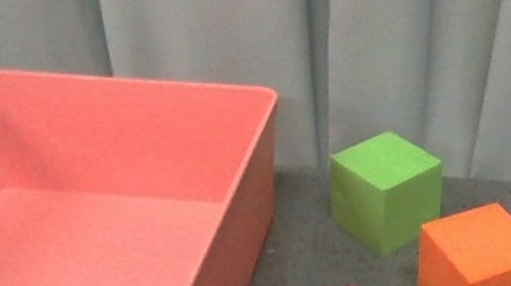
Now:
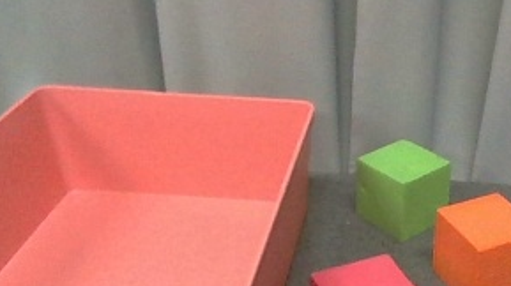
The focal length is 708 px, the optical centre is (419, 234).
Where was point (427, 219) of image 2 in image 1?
[412, 230]
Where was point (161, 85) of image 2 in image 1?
[105, 61]
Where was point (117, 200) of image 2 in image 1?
[54, 201]
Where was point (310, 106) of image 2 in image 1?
[272, 94]
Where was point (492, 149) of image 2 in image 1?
[494, 141]
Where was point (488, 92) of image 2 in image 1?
[490, 76]
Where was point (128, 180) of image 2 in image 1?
[66, 178]
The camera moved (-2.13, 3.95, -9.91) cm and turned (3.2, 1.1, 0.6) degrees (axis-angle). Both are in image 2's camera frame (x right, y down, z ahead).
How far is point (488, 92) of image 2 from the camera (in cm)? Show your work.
Same point in image 1: (490, 76)
Lens distortion: small
With the camera's turn undone = (490, 76) rotated by (-3.2, -1.1, -0.6) degrees = (474, 117)
Disparity in y = 117 - 92 = 25 px
Pixels from centre = 117 - 234 = -117 px
Depth = (focal length * move down - pixels from centre * move ahead) / disparity = (708 * 3.95 - (-117) * (-9.91)) / 25 = (2796.6 - 1159.47) / 25 = 1637.13 / 25 = 65.5 cm
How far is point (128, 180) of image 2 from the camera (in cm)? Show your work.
Same point in image 1: (66, 178)
Lens distortion: small
With the camera's turn undone = (66, 178) rotated by (-3.2, -1.1, -0.6) degrees = (49, 221)
Disparity in x = 49 - 128 = -79 px
Pixels from centre = 49 - 419 = -370 px
Depth = (focal length * move right - pixels from centre * move ahead) / disparity = (708 * (-2.13) - (-370) * (-9.91)) / (-79) = (-1508.04 - 3666.7) / (-79) = -5174.74 / (-79) = 65.5 cm
